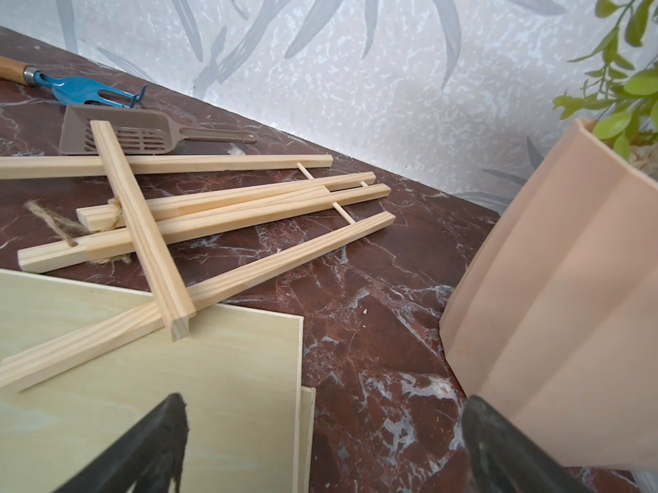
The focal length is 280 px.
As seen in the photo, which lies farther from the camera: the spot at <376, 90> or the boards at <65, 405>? The spot at <376, 90>
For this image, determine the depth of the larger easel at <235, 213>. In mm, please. 265 millimetres
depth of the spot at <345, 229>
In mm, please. 305 millimetres
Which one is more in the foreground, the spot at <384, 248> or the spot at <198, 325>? The spot at <198, 325>
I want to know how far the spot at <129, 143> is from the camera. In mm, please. 314 millimetres
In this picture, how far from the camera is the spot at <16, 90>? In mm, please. 315 millimetres
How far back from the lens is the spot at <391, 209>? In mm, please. 400 millimetres
